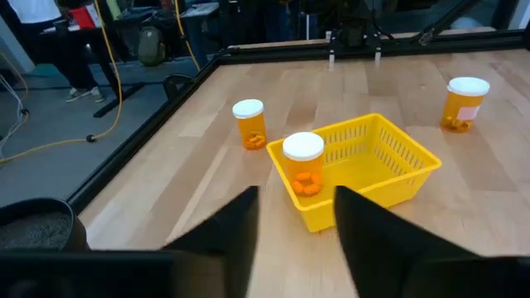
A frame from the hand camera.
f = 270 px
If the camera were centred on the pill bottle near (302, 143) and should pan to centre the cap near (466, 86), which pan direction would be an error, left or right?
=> left
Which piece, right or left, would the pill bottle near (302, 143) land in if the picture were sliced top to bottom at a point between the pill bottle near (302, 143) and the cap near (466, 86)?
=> left
